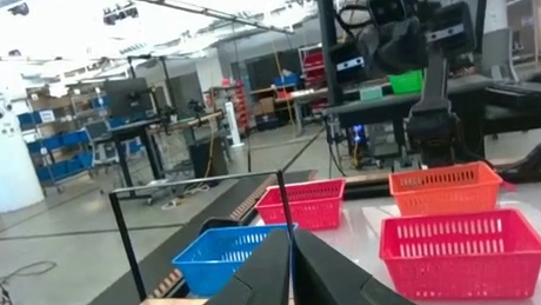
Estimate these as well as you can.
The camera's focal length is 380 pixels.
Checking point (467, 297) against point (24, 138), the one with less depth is point (467, 297).
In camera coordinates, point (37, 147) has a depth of 12.6 feet.
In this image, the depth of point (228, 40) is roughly 13.3 feet.
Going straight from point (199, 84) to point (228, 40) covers 1.8 feet.
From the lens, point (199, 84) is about 13.5 feet away.
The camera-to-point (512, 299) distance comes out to 1.1 feet.
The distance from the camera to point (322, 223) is 1.8 feet.
